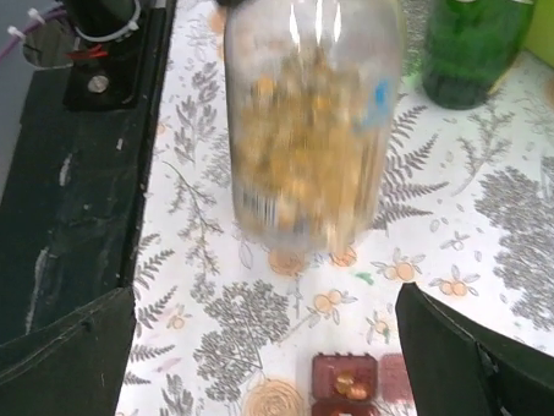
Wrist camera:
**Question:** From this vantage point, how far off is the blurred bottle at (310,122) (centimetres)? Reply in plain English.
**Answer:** The distance from the camera to the blurred bottle at (310,122) is 12.7 cm.

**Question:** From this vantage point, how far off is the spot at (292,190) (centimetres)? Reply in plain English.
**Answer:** The distance from the camera to the spot at (292,190) is 14.0 cm.

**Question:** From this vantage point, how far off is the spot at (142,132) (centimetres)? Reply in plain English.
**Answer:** The distance from the camera to the spot at (142,132) is 42.3 cm.

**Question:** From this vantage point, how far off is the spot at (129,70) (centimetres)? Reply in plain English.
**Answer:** The distance from the camera to the spot at (129,70) is 45.0 cm.

